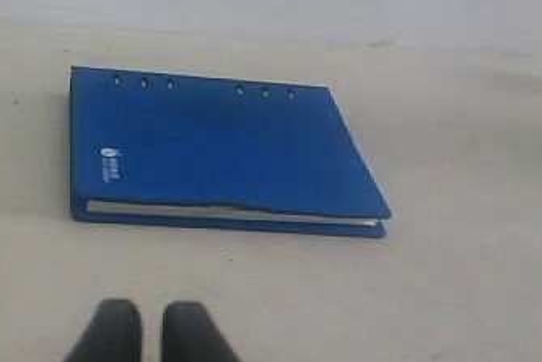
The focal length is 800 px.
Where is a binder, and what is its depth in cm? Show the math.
Location: (170, 150)
Endpoints: (70, 143), (362, 159)
Size in pixels = √((362 - 70)² + (159 - 143)²) = 292 px
Physical size ≈ 19.4 cm
Distance from the camera = focal length × physical size / size in pixels = 800 × 19.4 / 292 = 53.2 cm
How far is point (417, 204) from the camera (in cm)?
53.2
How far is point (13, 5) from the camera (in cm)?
68.3
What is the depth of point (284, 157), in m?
0.522
